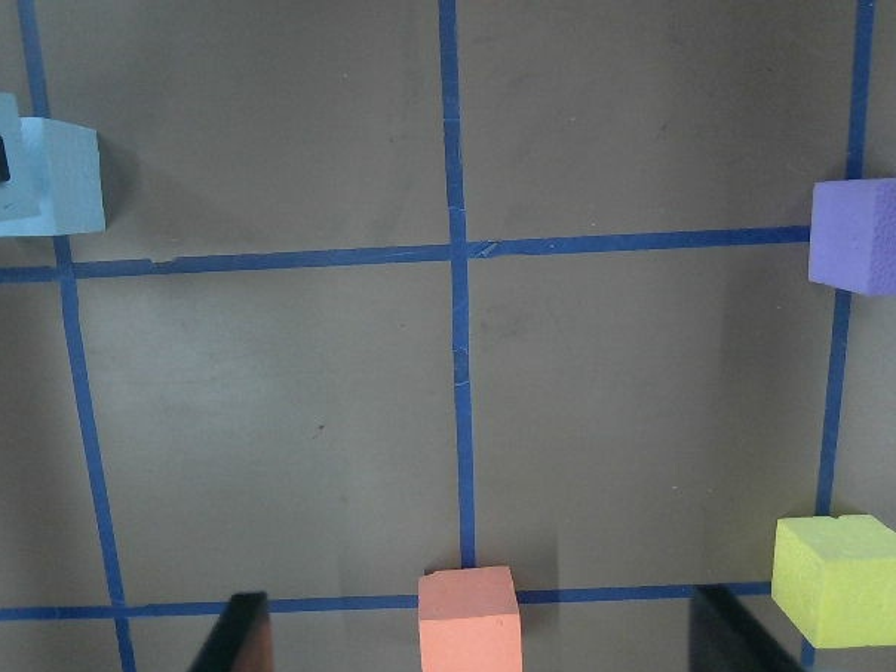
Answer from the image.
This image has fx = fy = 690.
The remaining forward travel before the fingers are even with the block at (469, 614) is 24 cm.
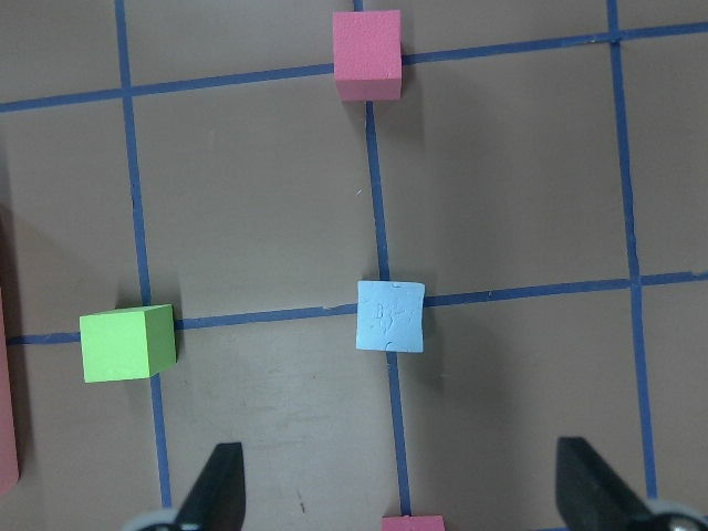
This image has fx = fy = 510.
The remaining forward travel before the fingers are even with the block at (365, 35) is 31 cm.
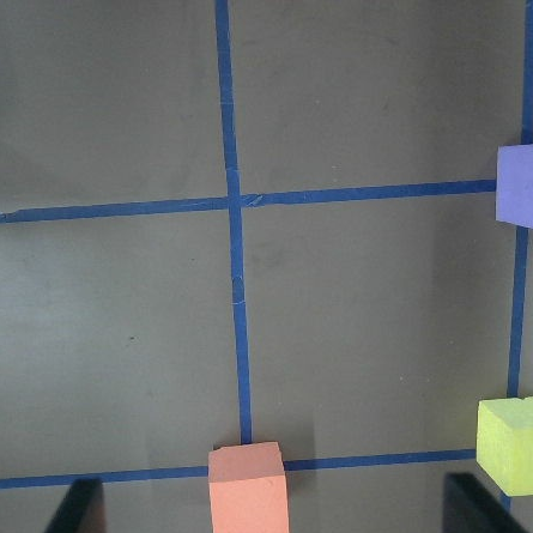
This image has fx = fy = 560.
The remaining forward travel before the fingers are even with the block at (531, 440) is 26 cm.
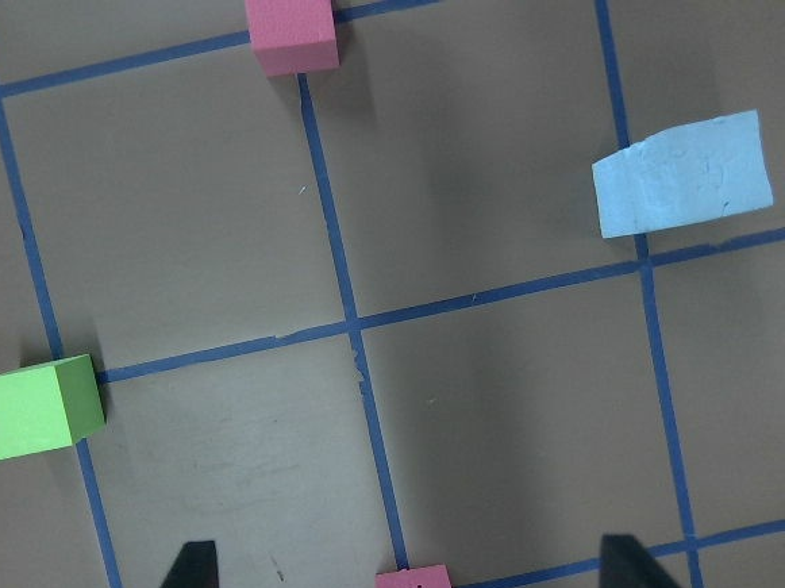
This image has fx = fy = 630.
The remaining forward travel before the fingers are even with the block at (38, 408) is 29 cm.
